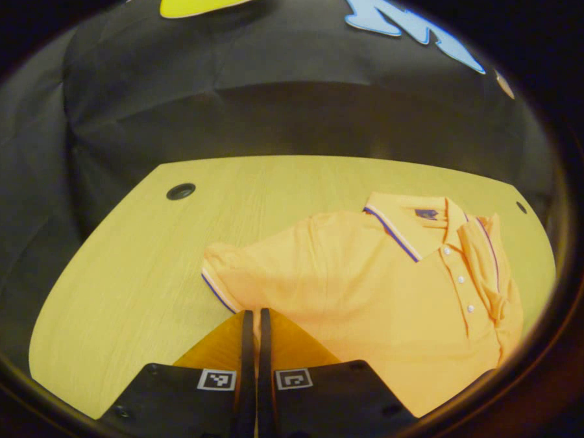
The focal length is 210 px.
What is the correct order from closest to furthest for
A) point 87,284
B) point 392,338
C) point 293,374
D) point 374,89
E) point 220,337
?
point 293,374
point 220,337
point 392,338
point 87,284
point 374,89

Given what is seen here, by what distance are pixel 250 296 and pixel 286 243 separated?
0.240 feet

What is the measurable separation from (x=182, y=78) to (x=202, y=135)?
0.175 metres

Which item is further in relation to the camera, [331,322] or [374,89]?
[374,89]

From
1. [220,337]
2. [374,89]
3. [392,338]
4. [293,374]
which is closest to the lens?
[293,374]

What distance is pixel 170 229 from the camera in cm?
25.9

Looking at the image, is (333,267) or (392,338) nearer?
(392,338)

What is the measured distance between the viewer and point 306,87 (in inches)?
13.32

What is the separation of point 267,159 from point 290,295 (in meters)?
0.350

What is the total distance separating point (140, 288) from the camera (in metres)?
0.173

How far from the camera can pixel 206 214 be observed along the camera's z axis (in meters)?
0.287

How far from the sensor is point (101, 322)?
12.3cm

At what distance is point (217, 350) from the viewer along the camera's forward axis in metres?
0.082

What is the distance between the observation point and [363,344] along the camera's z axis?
0.453 feet

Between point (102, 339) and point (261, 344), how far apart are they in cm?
18.5

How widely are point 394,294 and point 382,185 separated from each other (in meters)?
0.245

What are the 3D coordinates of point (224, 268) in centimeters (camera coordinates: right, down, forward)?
(-6.1, 5.3, 17.8)

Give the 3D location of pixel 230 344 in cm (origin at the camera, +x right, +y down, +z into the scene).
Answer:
(-3.0, 7.8, 9.0)

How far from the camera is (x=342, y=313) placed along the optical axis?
16.2cm

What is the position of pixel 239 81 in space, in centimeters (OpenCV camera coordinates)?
(-9.0, -32.1, 32.6)

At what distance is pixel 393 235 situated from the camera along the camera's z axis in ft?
0.809

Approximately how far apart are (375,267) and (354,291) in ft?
0.135

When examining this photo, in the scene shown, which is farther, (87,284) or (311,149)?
(311,149)
